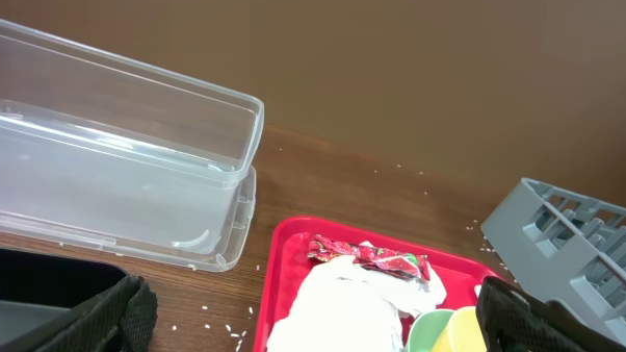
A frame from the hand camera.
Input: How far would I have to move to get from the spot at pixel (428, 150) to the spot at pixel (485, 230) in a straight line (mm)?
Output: 188 mm
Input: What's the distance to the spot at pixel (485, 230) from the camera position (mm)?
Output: 530 mm
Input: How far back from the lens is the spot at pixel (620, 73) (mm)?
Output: 576 mm
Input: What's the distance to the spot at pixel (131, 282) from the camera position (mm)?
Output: 87 mm
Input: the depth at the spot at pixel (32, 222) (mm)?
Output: 282 mm
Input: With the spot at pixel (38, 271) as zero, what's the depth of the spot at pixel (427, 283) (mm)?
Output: 135 mm
